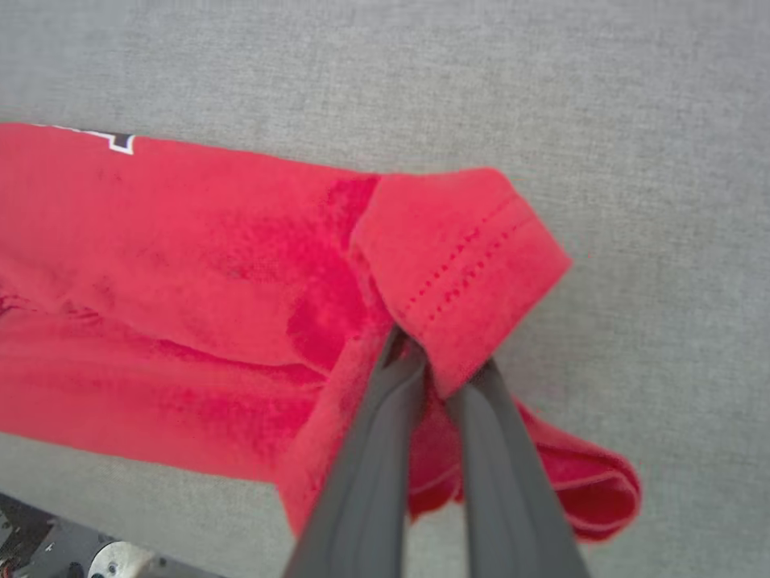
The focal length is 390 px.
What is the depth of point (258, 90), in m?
0.170
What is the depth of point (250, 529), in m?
0.172
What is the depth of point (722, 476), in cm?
13.9
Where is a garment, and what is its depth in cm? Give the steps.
Position in the image: (160, 243)
Edge pixels: (213, 472), (247, 152)
Size in pixels = sqrt((247 - 213)^2 + (472 - 152)^2) = 322 px
Real size ≈ 13.9 cm
Distance = focal length * real size / size in pixels = 390 * 13.9 / 322 = 16.8 cm
